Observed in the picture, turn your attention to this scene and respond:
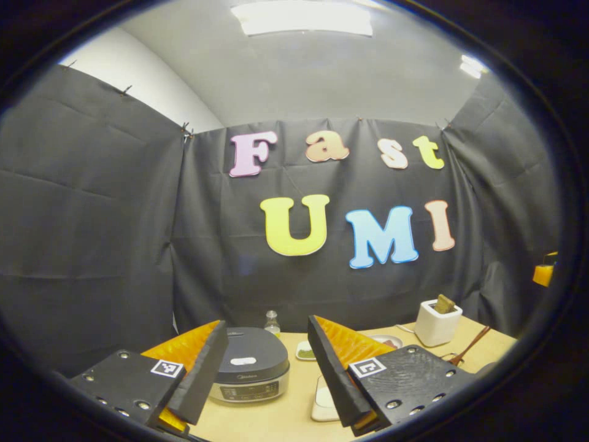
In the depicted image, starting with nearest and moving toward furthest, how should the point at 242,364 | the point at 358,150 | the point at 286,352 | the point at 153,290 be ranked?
1. the point at 242,364
2. the point at 286,352
3. the point at 153,290
4. the point at 358,150

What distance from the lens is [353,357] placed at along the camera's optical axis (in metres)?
0.084

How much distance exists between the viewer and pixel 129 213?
731 millimetres

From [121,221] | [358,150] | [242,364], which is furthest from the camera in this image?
[358,150]

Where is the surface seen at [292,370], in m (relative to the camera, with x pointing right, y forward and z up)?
(0.017, 0.496, -0.589)

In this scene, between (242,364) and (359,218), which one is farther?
(359,218)

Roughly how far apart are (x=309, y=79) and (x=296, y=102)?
0.522m

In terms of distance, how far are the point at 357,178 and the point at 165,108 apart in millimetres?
2201

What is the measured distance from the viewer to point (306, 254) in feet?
3.174

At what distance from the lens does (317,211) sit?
3.369ft

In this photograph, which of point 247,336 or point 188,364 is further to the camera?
point 247,336

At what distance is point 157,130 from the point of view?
97.2cm

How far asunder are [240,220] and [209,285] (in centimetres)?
45.4

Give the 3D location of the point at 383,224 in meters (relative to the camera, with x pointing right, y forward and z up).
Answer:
(0.480, 0.975, -0.023)

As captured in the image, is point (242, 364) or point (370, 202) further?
point (370, 202)

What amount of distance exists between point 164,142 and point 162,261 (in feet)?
3.044

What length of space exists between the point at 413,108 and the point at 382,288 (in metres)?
2.767

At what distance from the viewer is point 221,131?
1.291 metres

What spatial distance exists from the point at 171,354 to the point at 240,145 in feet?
4.512

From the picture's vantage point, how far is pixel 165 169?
3.440 feet

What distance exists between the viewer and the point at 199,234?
1.021 meters

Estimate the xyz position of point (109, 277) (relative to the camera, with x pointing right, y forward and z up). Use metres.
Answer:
(-0.801, 0.538, -0.285)

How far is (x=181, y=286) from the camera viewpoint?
940mm
